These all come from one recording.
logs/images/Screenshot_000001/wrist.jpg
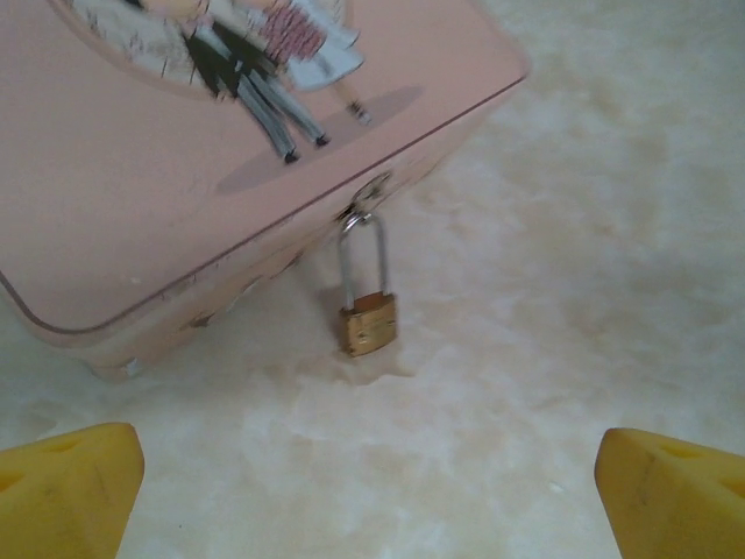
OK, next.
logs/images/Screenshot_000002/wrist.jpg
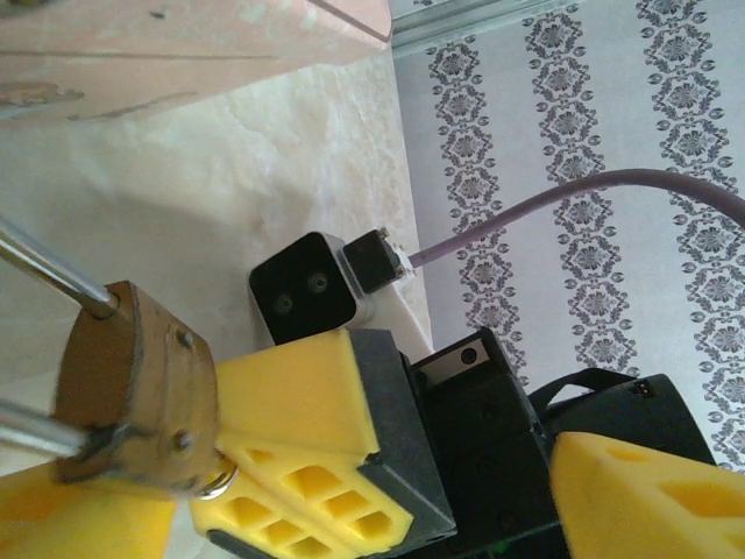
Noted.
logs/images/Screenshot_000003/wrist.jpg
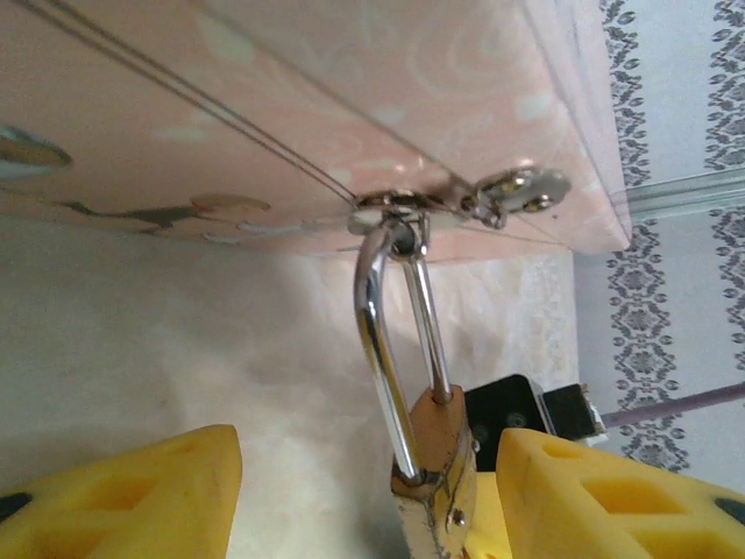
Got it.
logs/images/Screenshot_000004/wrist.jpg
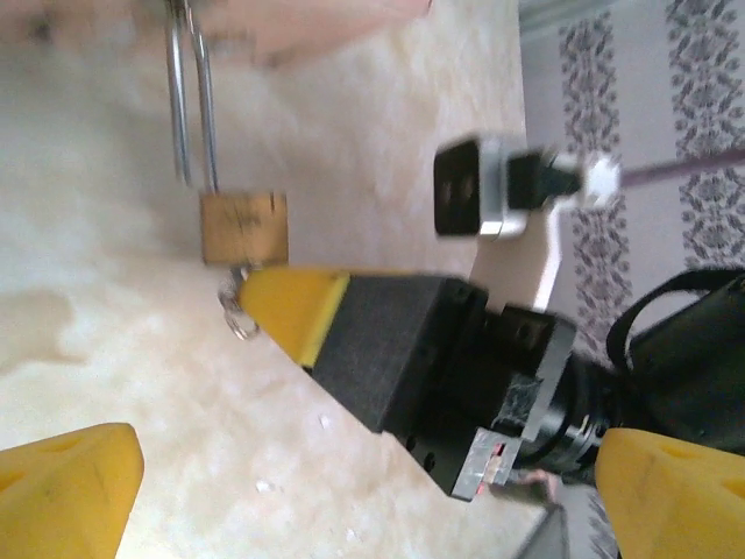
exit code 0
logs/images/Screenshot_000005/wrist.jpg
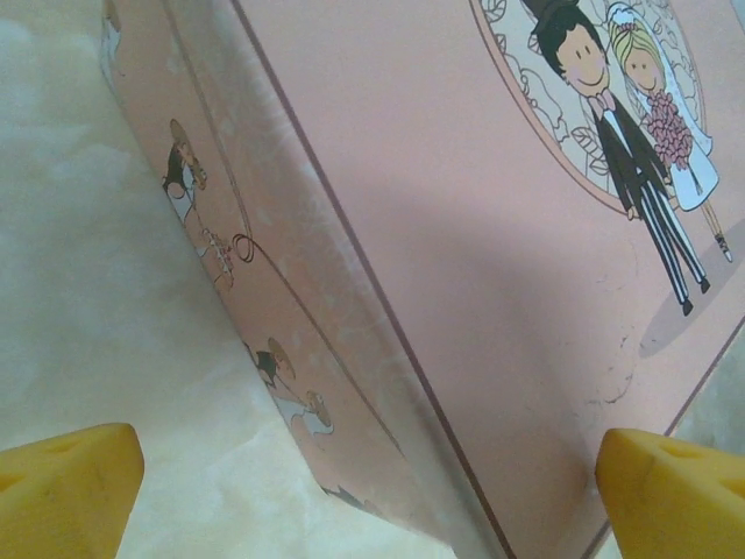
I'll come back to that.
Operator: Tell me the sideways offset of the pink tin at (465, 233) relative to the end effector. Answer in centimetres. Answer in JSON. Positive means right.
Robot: {"right_cm": 1.9}
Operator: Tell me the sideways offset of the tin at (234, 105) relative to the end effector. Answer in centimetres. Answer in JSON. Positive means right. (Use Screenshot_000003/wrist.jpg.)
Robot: {"right_cm": -1.4}
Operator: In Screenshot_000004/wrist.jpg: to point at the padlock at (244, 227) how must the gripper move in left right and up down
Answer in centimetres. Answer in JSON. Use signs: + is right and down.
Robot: {"right_cm": -4.2, "down_cm": -2.1}
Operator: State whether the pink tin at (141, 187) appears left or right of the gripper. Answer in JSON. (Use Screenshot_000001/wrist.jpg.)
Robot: {"value": "left"}
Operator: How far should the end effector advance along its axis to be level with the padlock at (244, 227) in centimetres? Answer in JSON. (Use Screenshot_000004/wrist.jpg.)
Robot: {"value_cm": 7.7}
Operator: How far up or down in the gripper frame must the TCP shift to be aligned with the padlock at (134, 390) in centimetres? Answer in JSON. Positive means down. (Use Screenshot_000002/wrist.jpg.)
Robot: {"down_cm": -2.9}
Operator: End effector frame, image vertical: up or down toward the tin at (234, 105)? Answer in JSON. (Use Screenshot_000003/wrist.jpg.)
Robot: {"value": "up"}
